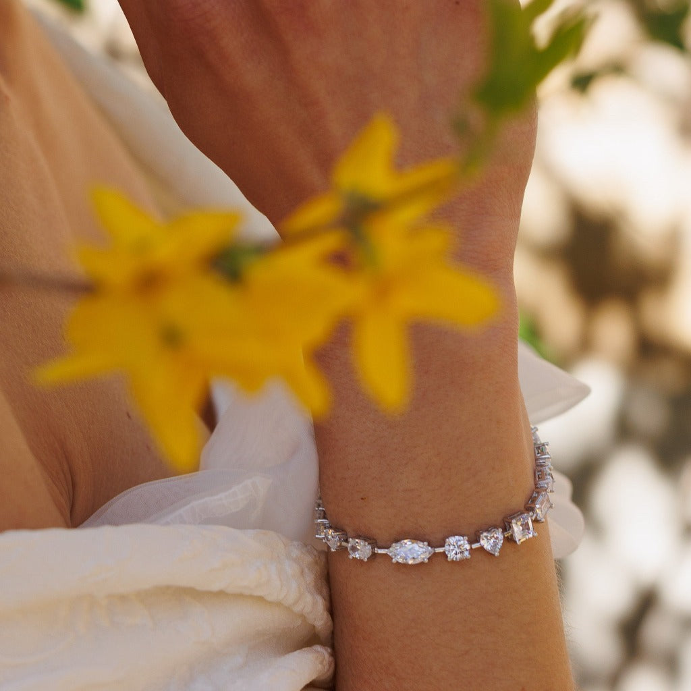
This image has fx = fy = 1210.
What depth does the camera see the silver bracelet at x=453, y=543 at?
Options: 19.3 inches | 7.2 inches | 11.7 inches
11.7 inches
